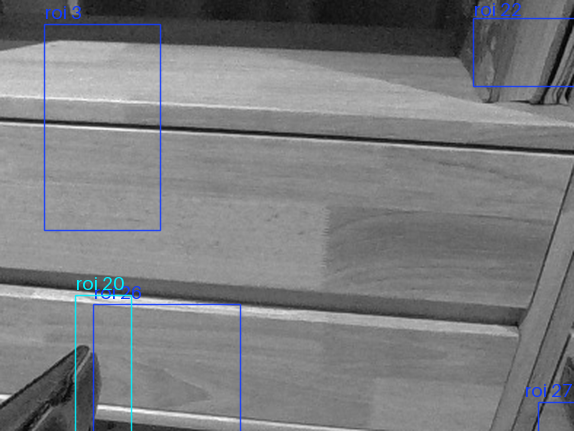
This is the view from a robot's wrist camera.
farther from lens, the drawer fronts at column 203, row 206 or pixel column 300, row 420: pixel column 300, row 420
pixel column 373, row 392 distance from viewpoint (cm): 51.9
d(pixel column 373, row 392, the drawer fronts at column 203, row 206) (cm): 23.3
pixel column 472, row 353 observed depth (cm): 48.7
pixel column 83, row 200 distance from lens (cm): 44.6
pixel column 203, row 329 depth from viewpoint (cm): 49.9
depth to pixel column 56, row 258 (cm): 47.6
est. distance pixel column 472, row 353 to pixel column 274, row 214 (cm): 20.9
